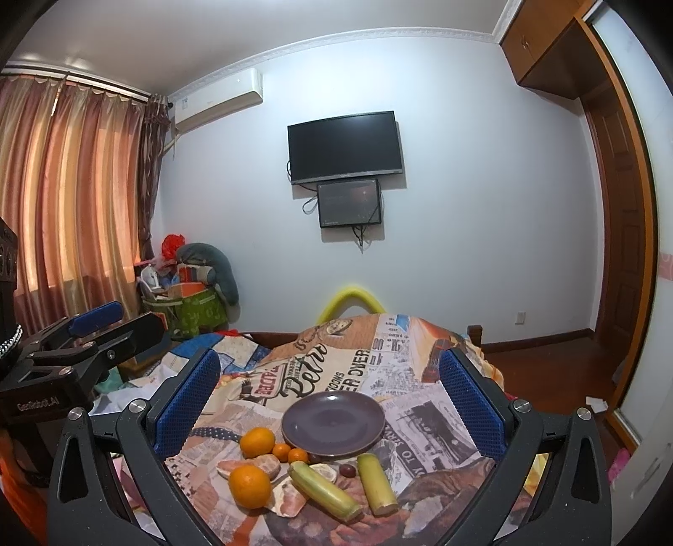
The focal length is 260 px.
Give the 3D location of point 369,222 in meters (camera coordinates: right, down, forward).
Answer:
(0.250, -0.348, 1.569)

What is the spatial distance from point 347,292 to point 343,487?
1.467m

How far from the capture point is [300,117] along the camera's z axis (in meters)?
1.597

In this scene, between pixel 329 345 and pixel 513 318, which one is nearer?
pixel 329 345

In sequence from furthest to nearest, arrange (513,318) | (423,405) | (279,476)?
(513,318)
(423,405)
(279,476)

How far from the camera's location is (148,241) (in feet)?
6.094

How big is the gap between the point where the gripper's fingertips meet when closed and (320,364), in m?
0.616

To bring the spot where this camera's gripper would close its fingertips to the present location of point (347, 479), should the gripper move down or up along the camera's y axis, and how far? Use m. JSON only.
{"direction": "down", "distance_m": 0.263}

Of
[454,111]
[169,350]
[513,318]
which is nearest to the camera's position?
[169,350]

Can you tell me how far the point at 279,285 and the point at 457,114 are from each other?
1.769m

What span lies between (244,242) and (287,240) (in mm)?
352

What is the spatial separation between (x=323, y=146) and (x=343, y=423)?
62.25 inches

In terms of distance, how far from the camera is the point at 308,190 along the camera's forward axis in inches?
66.60

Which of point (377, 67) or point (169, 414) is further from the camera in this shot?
point (377, 67)

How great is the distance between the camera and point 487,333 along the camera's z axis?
159.9 cm

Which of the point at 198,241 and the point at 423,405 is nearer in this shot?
the point at 423,405

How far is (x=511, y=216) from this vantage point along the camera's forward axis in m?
1.408

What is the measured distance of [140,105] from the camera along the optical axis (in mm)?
1500

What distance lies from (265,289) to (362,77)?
173.4 cm

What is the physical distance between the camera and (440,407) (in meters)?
0.455

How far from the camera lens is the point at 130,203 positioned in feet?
5.331

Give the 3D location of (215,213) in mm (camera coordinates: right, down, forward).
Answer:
(-895, -516, 1878)

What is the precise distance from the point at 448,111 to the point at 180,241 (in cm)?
229.3

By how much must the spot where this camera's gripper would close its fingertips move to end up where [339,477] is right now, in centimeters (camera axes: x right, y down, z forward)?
(1.5, 26.3, 17.9)

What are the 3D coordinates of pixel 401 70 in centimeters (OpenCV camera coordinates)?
(52.1, -148.8, 135.9)

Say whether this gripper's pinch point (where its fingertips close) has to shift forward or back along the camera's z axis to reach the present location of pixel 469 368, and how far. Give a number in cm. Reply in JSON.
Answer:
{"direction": "back", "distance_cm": 3.8}

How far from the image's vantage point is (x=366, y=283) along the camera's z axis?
172.7 centimetres
